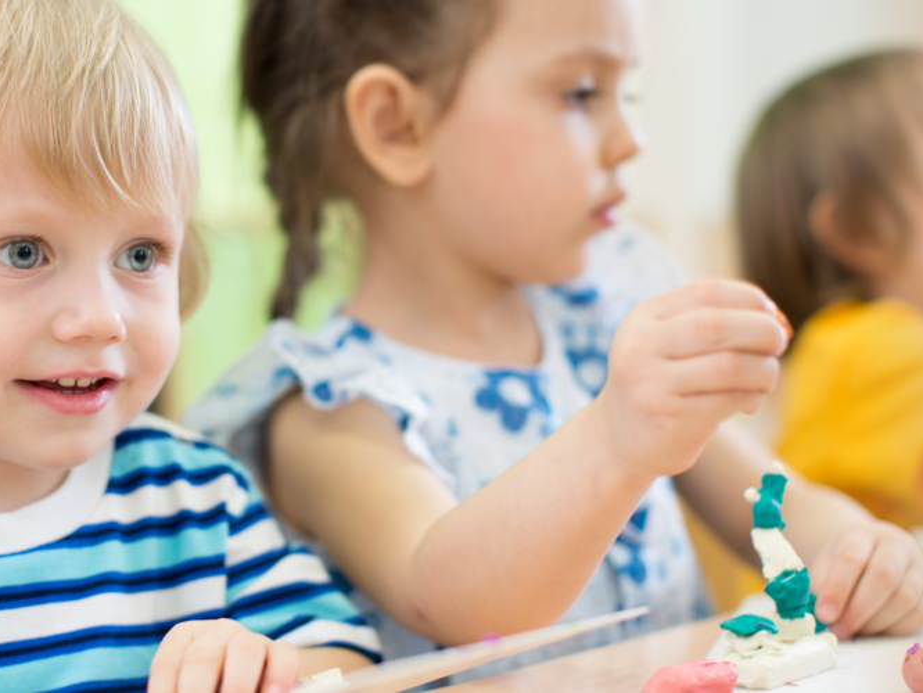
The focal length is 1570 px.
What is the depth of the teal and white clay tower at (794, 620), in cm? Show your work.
Endpoints: (763, 473), (823, 671)
True span ≈ 7.8 cm
Apparent span = sqrt((823 - 763)^2 + (671 - 473)^2) = 207 px
Distance = focal length * true span / apparent span = 1570 * 7.8 / 207 = 59.2 cm
